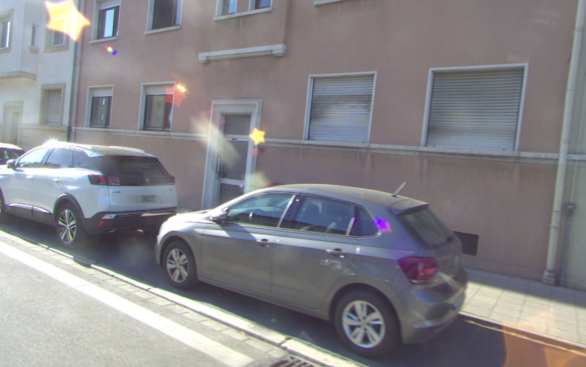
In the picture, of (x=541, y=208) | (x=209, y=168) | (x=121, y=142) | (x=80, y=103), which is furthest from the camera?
(x=80, y=103)

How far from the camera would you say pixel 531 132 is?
261 inches

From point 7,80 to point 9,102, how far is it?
68.0 inches

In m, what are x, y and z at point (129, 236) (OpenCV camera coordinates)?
(-3.19, 0.99, 7.81)

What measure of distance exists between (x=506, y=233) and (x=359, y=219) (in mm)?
4394

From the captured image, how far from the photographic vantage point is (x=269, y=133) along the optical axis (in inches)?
388

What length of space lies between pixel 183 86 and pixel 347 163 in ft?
19.4

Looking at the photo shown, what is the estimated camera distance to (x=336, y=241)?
3.79 meters

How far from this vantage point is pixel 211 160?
36.0 ft

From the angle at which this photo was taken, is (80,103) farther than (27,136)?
No

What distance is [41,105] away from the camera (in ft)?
55.0

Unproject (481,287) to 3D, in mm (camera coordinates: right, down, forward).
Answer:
(2865, 1515, 5901)

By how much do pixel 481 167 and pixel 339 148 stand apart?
294cm

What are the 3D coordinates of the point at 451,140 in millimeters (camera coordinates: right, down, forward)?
(3043, -791, 7521)

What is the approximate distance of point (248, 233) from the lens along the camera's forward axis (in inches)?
173

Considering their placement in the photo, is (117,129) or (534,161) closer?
(534,161)

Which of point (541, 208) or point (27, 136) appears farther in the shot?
point (27, 136)

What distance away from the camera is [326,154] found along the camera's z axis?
29.2 ft

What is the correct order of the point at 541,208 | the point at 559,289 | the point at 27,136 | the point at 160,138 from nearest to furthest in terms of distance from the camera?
the point at 559,289 → the point at 541,208 → the point at 160,138 → the point at 27,136

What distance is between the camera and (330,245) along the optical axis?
379cm

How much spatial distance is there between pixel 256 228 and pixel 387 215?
1417 mm

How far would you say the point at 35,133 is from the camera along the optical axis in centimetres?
1707

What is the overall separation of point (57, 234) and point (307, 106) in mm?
5602
